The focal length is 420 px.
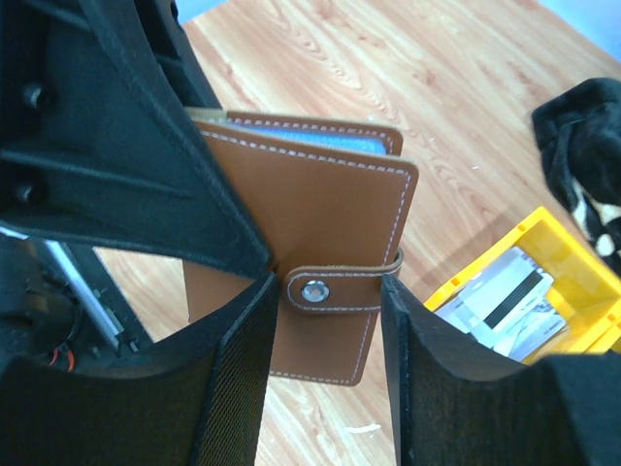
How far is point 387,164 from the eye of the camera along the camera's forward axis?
0.404ft

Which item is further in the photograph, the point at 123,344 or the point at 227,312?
the point at 123,344

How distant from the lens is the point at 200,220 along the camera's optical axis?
13.5 cm

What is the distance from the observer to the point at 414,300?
0.372 ft

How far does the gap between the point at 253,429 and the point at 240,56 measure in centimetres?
55.6

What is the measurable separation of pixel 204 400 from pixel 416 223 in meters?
0.430

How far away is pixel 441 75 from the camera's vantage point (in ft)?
1.810

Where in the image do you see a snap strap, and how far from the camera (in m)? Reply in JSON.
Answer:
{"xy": [342, 289], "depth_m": 0.145}

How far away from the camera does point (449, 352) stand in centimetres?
7.8

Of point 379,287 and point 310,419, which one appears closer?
point 379,287

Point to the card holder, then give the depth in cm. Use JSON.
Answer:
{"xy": [327, 215], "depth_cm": 13.4}

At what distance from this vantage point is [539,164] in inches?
19.52

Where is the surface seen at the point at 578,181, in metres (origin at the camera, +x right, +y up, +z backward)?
(0.307, 0.059, -0.450)

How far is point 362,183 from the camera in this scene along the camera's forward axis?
127mm

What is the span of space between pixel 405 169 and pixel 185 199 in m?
0.068

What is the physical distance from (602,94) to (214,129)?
48.9cm

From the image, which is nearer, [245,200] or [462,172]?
[245,200]

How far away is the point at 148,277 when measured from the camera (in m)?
0.462

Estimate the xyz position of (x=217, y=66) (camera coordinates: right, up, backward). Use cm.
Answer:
(-12.2, 22.2, -56.7)
